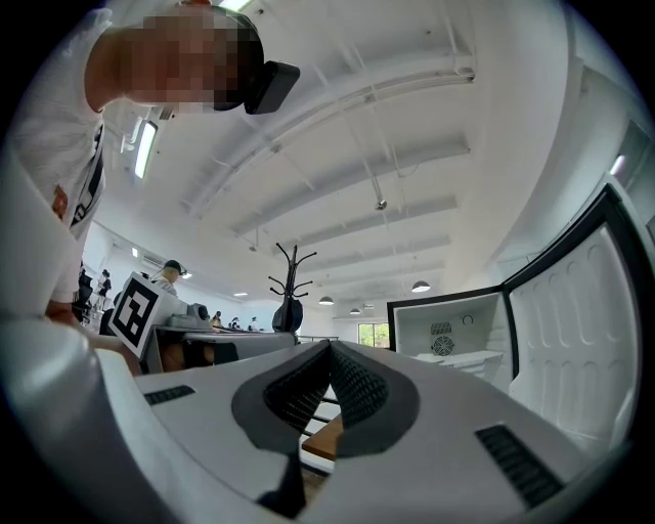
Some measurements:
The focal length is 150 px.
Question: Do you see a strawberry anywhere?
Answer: No

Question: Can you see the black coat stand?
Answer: Yes

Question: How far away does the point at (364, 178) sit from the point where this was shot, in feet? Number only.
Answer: 9.4

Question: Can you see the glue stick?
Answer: No

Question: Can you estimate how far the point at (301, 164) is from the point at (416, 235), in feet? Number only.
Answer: 12.3

